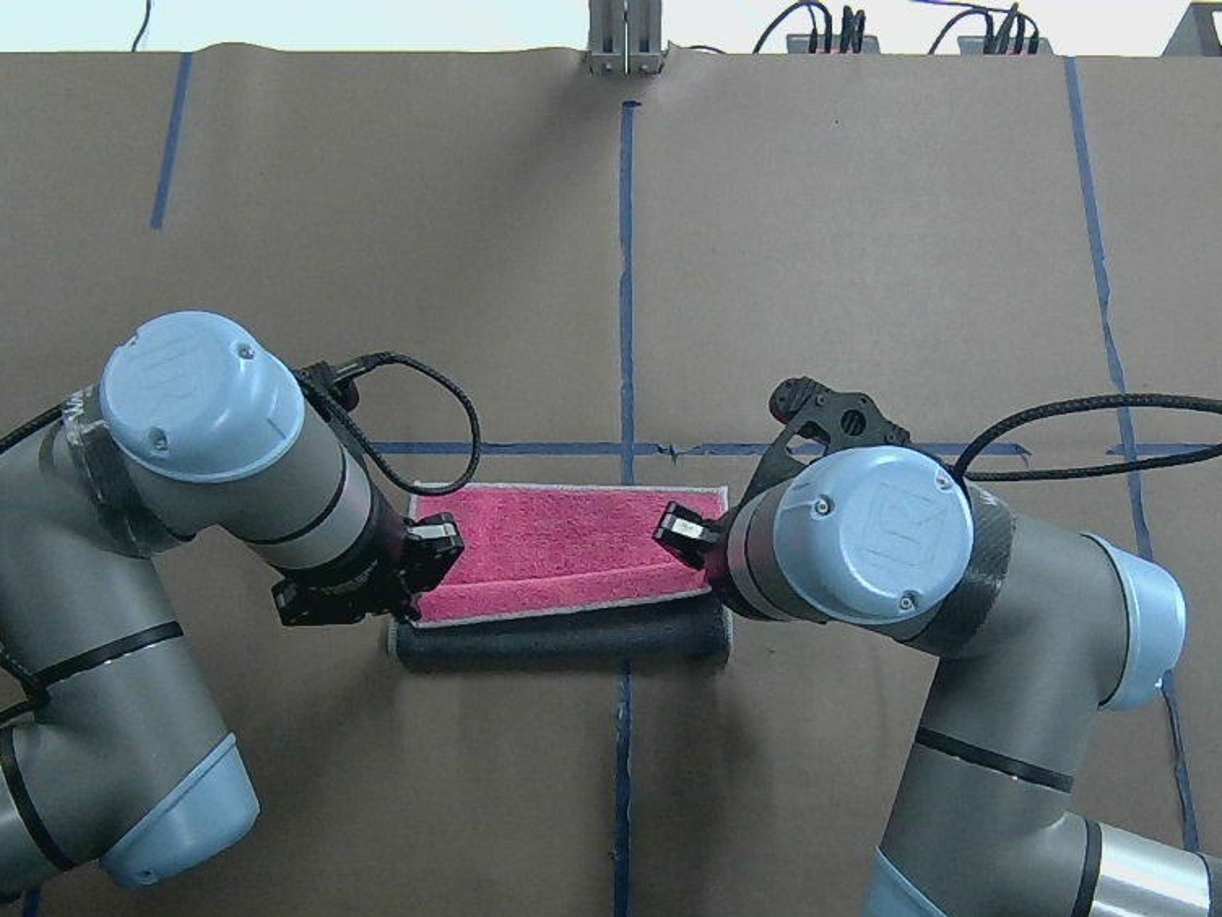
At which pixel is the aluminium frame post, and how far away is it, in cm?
(624, 36), 99.1 cm
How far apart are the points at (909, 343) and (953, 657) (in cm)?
46.8
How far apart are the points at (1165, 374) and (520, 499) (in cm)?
53.4
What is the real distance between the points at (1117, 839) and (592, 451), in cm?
51.0
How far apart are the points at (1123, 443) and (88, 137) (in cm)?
91.5
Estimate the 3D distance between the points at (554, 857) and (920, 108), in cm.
72.8
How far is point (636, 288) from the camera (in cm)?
94.7
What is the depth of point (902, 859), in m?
0.524
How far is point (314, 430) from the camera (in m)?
0.554
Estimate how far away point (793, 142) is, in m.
1.009
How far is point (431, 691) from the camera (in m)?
0.827
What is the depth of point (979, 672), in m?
0.520
